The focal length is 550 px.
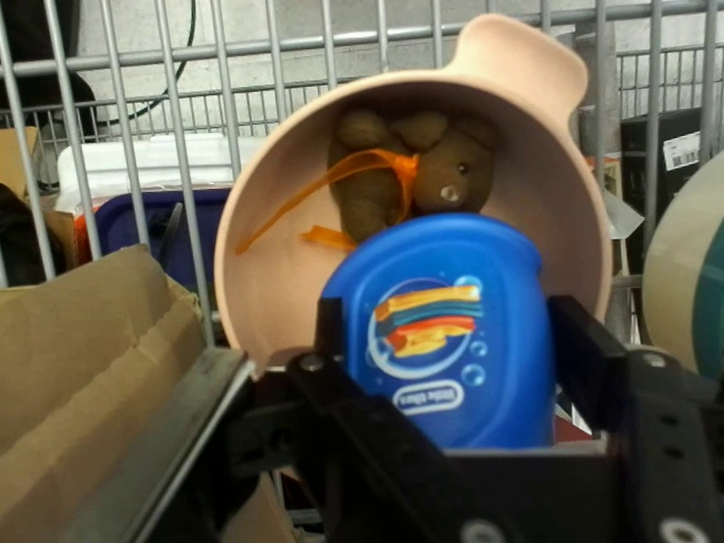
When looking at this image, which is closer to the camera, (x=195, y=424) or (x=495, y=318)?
(x=195, y=424)

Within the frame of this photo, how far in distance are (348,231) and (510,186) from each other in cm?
5.5

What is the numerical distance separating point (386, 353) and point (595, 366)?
0.169 feet

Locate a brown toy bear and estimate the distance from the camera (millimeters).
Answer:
(399,165), 172 millimeters

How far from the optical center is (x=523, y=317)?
0.145 meters

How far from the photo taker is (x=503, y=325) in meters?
0.143

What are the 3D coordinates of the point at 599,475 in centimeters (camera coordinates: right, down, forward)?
(3.9, 3.4, 9.2)

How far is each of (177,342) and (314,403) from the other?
109mm

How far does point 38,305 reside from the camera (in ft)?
0.432

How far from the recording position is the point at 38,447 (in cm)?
11.8

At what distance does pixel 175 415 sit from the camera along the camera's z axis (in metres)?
0.102

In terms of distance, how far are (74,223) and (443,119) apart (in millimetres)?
495

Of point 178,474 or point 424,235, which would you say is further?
point 424,235

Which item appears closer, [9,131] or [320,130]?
[320,130]

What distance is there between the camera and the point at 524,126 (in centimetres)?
16.0

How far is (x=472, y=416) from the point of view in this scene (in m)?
0.136

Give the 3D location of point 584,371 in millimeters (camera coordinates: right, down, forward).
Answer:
(56, 25, 141)

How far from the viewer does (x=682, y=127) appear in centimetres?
67.0
